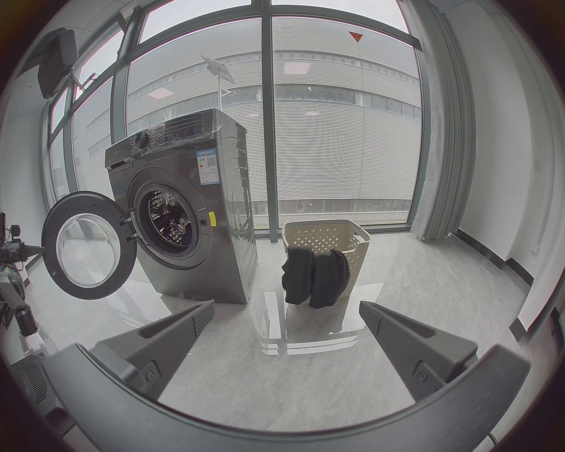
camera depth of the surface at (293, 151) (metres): 1.129
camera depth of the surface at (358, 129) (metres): 1.047
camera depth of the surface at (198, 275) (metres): 0.629
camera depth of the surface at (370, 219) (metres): 1.410
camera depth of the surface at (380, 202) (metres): 1.335
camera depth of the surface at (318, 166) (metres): 1.183
